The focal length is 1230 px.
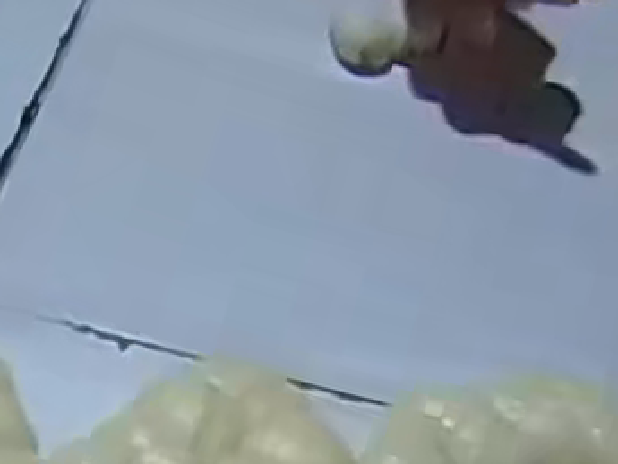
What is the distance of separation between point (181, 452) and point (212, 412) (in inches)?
0.93

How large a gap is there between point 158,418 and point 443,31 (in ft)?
0.989

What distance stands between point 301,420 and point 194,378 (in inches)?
1.87

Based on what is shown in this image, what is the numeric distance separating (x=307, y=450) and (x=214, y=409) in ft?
0.134

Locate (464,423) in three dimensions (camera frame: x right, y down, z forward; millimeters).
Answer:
(64, 79, 517)

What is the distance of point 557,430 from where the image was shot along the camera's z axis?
51.7 centimetres

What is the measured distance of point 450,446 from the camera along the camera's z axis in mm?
505

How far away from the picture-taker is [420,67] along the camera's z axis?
26.78 inches

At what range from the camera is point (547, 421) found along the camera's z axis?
520mm

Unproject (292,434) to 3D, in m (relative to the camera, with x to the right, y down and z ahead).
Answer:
(-0.007, 0.082, 0.500)

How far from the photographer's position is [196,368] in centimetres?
51.4

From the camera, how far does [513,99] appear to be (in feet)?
2.217

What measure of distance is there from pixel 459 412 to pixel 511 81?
235mm

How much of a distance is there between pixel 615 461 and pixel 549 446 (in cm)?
2.7

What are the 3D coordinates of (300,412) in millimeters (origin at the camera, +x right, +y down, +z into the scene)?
(-4, 75, 508)

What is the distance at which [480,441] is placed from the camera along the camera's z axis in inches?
20.09

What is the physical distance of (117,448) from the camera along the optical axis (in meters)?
0.476

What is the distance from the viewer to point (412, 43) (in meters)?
0.683
